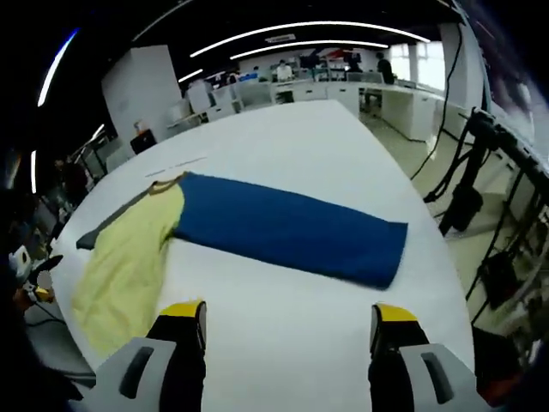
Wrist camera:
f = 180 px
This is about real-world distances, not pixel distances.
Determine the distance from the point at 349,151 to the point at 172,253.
Just about 37.7 centimetres.

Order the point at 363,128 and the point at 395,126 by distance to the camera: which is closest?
The point at 363,128.

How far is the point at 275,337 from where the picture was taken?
It's about 13.7 centimetres away.

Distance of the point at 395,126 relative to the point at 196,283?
It comes to 322.2 centimetres.

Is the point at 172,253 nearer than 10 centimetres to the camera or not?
No

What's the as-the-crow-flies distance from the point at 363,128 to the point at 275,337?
53.8 centimetres

